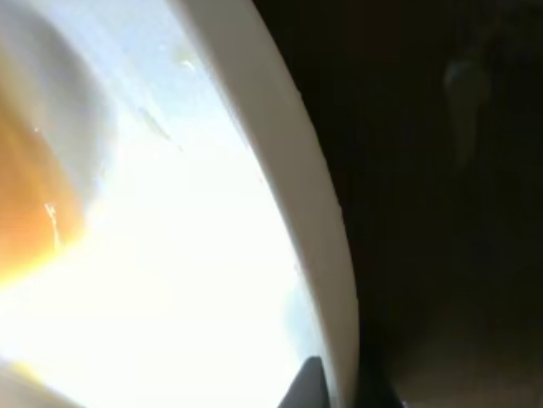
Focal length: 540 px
When the surface at (459, 35) and the surface at (321, 161) are compared by distance to the camera, the closer is the surface at (459, 35).
The surface at (454, 344) sits 9 cm from the camera.
Looking through the camera, the surface at (499, 288) is about 8 cm away.
The distance between the lens and the surface at (391, 187) is 8 cm.
The depth of the surface at (311, 43) is 8 cm.
